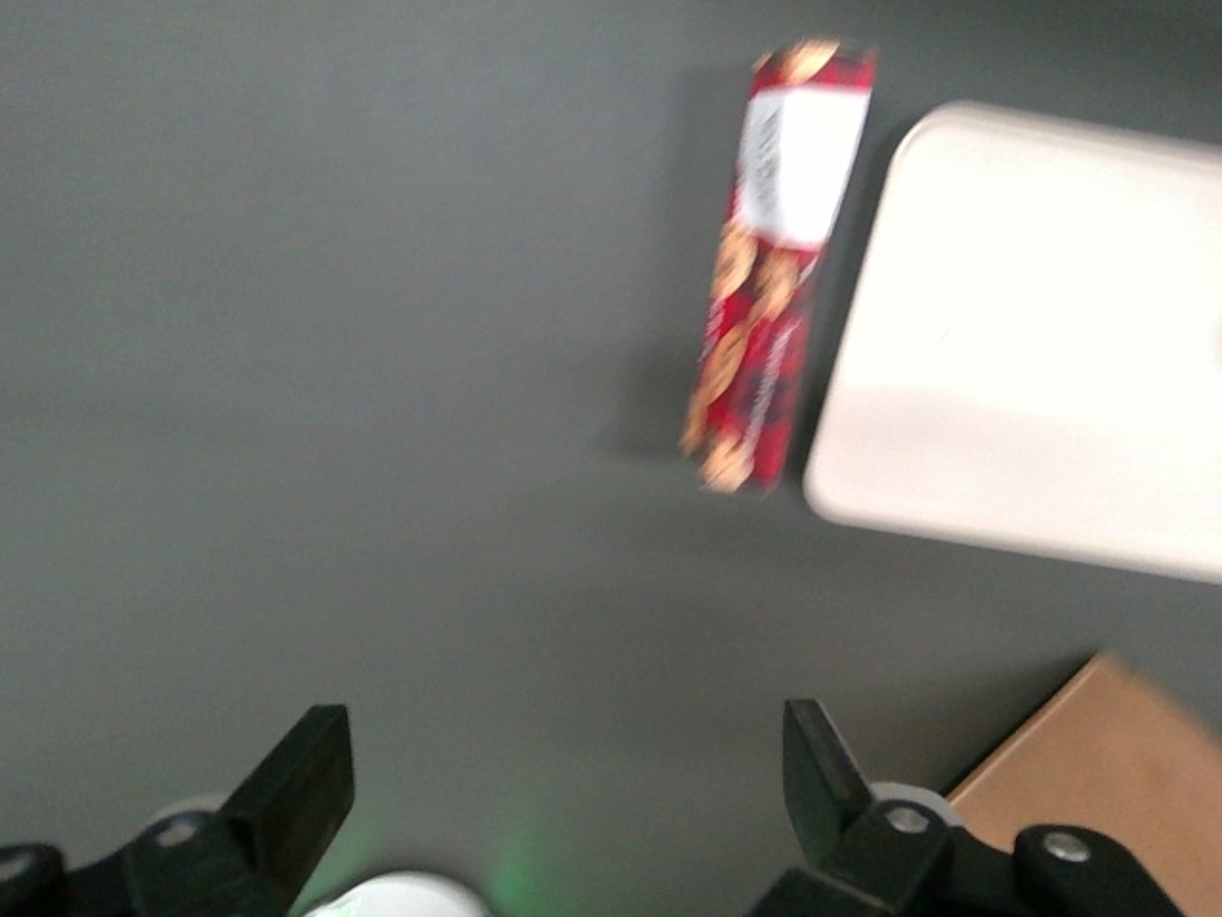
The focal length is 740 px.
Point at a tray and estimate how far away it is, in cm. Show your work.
Position in the image: (1032, 323)
Edges: (1010, 546), (1079, 124)
Span in pixels = sqrt((1079 - 1010)^2 + (546 - 124)^2) = 428 px
Real span: about 28.1 cm
Depth = focal length * real span / span in pixels = 740 * 28.1 / 428 = 48.6 cm
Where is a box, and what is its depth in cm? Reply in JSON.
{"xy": [1117, 784], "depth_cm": 49.4}
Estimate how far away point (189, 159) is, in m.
0.454
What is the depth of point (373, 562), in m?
0.549
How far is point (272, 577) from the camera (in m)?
0.555
